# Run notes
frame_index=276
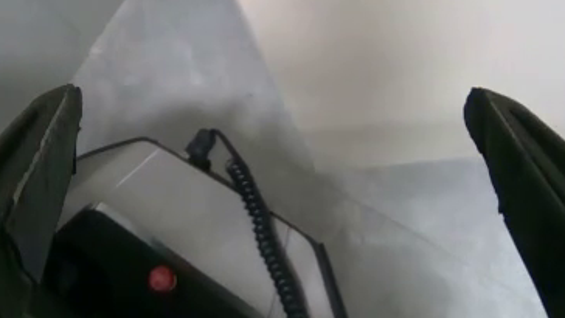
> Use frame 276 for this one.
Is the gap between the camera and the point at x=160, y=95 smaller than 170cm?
Yes.
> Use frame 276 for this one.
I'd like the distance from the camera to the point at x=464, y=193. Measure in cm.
73.4cm.
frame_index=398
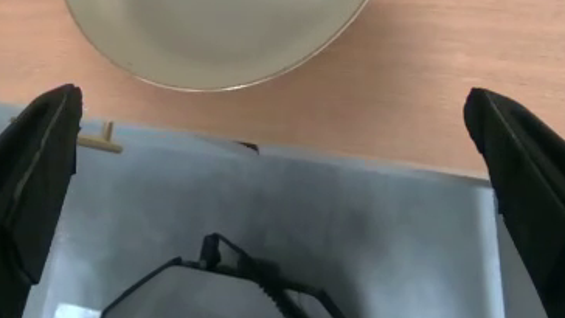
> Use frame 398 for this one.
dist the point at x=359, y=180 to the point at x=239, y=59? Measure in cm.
73.1cm.
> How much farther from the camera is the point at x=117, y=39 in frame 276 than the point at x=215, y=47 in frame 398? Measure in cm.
67.4cm.
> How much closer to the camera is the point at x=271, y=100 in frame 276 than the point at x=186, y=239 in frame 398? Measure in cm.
18.0cm.
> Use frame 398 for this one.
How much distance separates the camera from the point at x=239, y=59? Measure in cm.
22.3cm.
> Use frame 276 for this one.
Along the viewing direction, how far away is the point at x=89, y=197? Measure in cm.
58.0cm.
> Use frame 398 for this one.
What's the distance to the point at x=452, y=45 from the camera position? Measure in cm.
21.2cm.
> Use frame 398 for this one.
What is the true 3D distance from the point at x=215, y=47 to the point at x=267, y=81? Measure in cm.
3.0cm.
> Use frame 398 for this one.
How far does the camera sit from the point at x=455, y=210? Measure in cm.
90.1cm.
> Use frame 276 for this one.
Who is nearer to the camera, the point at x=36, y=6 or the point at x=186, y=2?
The point at x=36, y=6.
